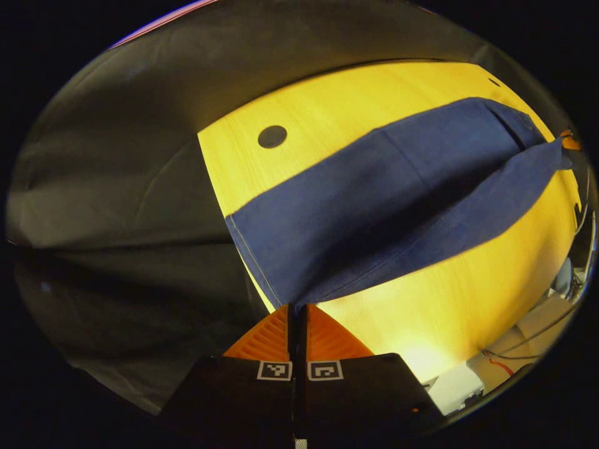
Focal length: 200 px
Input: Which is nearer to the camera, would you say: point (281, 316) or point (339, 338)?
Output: Point (339, 338)
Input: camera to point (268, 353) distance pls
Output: 0.077 m
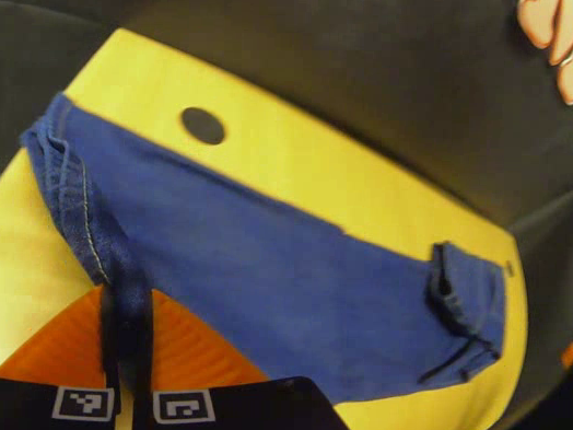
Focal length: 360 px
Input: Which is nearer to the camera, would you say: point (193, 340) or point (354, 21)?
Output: Point (193, 340)
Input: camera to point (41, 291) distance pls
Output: 0.132 m
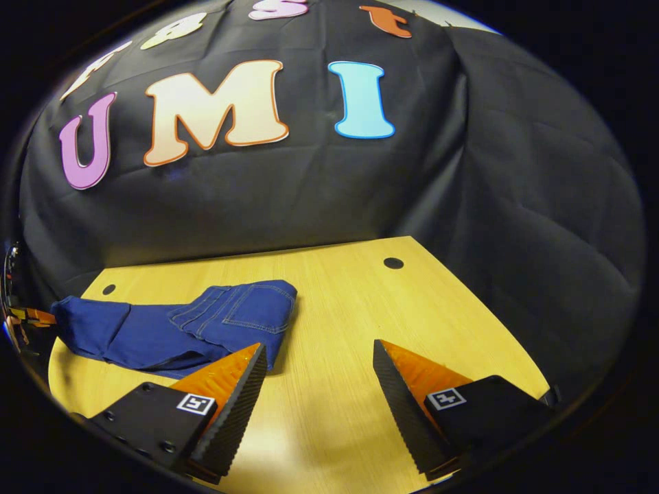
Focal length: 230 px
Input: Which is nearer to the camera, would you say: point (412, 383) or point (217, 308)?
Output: Point (412, 383)
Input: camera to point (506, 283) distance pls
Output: 0.599 m
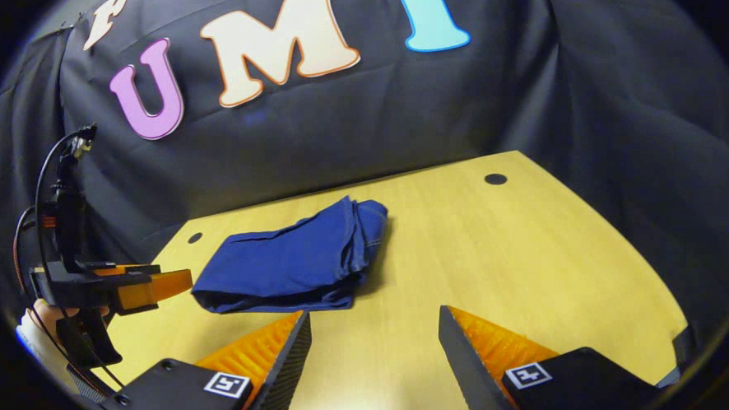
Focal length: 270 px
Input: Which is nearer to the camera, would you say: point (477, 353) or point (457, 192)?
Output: Point (477, 353)
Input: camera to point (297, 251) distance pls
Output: 0.469 m
